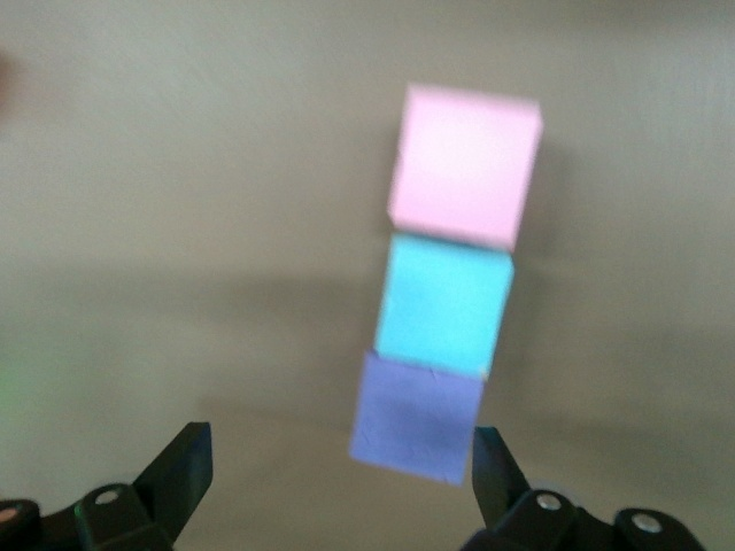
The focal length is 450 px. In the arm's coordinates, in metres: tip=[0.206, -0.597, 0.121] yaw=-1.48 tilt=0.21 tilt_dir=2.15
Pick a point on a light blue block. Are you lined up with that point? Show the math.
Light blue block: pixel (445, 295)
Where the gripper would land: (377, 373)
Error right in the picture ≈ 0.035 m
Error up in the picture ≈ 0.042 m
Picture right, in the arm's axes = (cos(yaw), sin(yaw)) = (cos(-1.48), sin(-1.48)) = (0.091, -0.996)
Picture up, in the arm's axes = (-sin(yaw), cos(yaw)) = (0.996, 0.091)
Move = error right × picture right + error up × picture up = 0.035 × (0.091, -0.996) + 0.042 × (0.996, 0.091) = (0.045, -0.031) m
Target = tip + move = (0.206, -0.597) + (0.045, -0.031) = (0.251, -0.628) m
Length of the move = √(0.045² + (-0.031)²) = 0.055 m
Lined up (within 0.02 m)? 0.055 ≥ 0.02, so no
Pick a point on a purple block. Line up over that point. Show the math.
Purple block: pixel (417, 412)
Where the gripper would land: (377, 373)
Error right in the picture ≈ 0.021 m
Error up in the picture ≈ -0.021 m
Picture right, in the arm's axes = (cos(yaw), sin(yaw)) = (cos(-1.48), sin(-1.48)) = (0.091, -0.996)
Picture up, in the arm's axes = (-sin(yaw), cos(yaw)) = (0.996, 0.091)
Move = error right × picture right + error up × picture up = 0.021 × (0.091, -0.996) + (-0.021) × (0.996, 0.091) = (-0.019, -0.023) m
Target = tip + move = (0.206, -0.597) + (-0.019, -0.023) = (0.187, -0.620) m
Length of the move = √((-0.019)² + (-0.023)²) = 0.030 m
Lined up already (within 0.02 m)? 0.030 ≥ 0.02, so no
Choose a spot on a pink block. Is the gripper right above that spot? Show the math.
Pink block: pixel (467, 146)
Where the gripper would land: (377, 373)
Error right in the picture ≈ 0.044 m
Error up in the picture ≈ 0.112 m
Picture right, in the arm's axes = (cos(yaw), sin(yaw)) = (cos(-1.48), sin(-1.48)) = (0.091, -0.996)
Picture up, in the arm's axes = (-sin(yaw), cos(yaw)) = (0.996, 0.091)
Move = error right × picture right + error up × picture up = 0.044 × (0.091, -0.996) + 0.112 × (0.996, 0.091) = (0.116, -0.034) m
Target = tip + move = (0.206, -0.597) + (0.116, -0.034) = (0.322, -0.631) m
Length of the move = √(0.116² + (-0.034)²) = 0.121 m
Lined up (within 0.02 m)? 0.121 ≥ 0.02, so no
